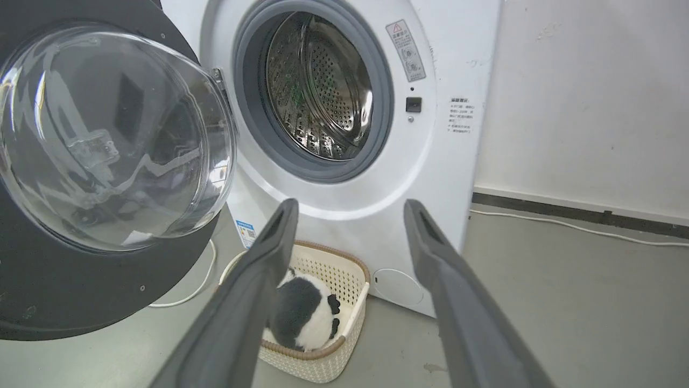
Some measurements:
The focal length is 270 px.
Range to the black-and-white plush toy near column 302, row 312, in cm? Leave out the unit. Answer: 52.2
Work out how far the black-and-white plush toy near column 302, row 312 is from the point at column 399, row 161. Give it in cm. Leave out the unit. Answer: 34.8
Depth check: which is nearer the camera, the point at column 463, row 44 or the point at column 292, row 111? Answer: point at column 463, row 44
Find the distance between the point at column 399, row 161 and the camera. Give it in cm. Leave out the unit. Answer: 44.7
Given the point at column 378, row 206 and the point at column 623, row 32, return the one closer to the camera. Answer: point at column 378, row 206
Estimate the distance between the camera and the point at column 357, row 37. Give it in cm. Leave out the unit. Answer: 37.4
